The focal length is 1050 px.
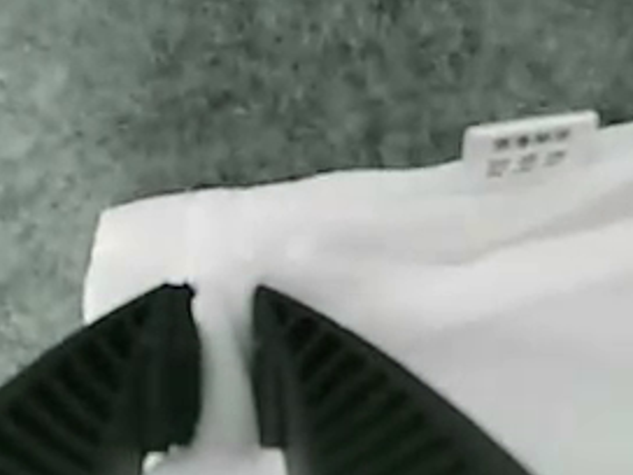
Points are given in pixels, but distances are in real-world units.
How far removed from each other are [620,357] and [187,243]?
2.20 inches

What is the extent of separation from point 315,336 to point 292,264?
13mm

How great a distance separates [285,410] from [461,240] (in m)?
0.032

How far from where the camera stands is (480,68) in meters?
0.132

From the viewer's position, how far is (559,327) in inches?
5.25

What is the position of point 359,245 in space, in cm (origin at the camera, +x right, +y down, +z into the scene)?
(0.5, 0.1, 13.1)

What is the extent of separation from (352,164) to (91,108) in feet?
0.115

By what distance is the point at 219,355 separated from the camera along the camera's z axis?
0.134 metres

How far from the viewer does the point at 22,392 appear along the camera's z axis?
10.8 cm

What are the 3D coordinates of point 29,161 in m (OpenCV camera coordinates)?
(-0.038, -0.010, 0.138)

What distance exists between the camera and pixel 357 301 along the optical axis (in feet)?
0.435

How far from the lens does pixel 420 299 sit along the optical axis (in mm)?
133

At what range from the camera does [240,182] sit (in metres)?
0.136

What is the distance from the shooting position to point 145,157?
13.7cm

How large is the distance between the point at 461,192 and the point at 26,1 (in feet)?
0.201

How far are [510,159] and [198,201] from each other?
40 millimetres

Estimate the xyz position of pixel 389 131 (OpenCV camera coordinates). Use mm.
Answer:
(9, -14, 134)

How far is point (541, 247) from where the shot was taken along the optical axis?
13.1 centimetres
